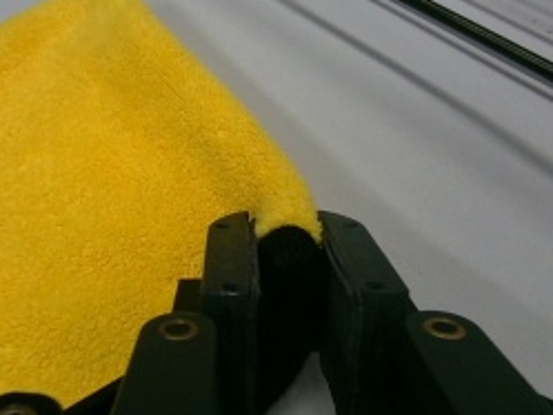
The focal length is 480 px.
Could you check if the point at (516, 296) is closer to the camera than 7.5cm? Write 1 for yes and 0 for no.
0
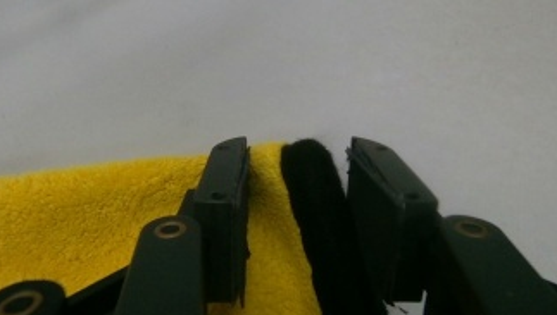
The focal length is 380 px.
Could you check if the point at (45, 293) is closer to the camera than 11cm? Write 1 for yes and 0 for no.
1
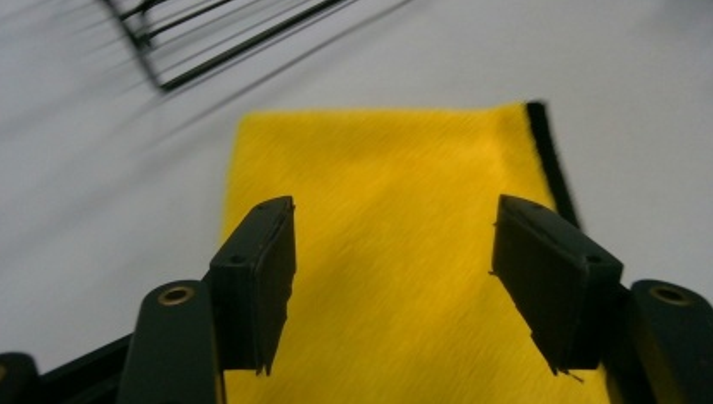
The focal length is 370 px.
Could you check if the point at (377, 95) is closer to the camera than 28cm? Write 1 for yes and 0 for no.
1
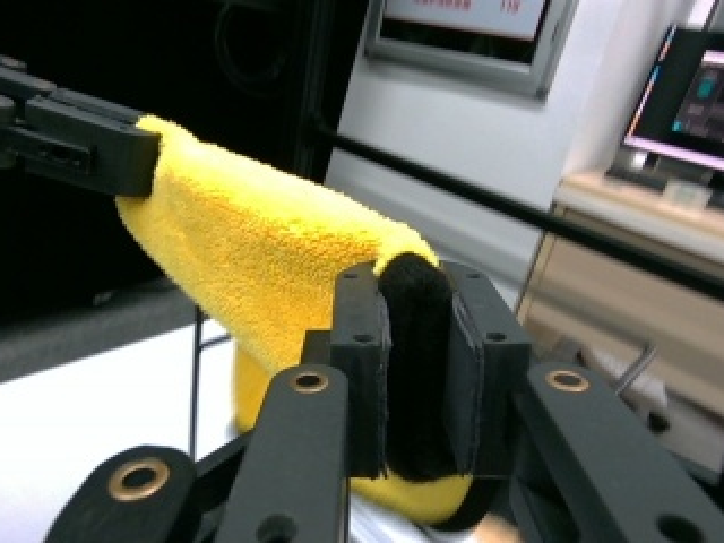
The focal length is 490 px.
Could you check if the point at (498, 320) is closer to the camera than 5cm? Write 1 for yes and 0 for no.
0
